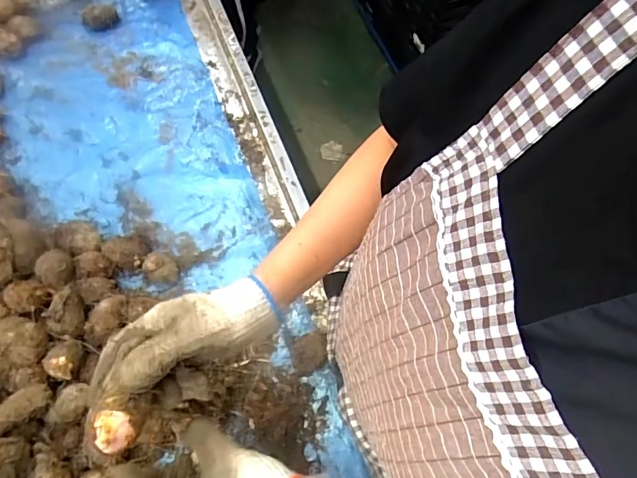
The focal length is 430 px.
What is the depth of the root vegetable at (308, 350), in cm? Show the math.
Edges: (309, 332), (309, 375)
Physical span ≈ 5.5 cm
Span in the image = 375 - 332 = 43 px
Distance = focal length · physical span / span in the image = 430 · 5.5 / 43 = 55.0 cm
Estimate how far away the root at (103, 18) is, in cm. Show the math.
Edges: (81, 18), (120, 18)
Physical span ≈ 6.7 cm
Span in the image = 120 - 81 = 39 px
Distance = focal length · physical span / span in the image = 430 · 6.7 / 39 = 73.9 cm
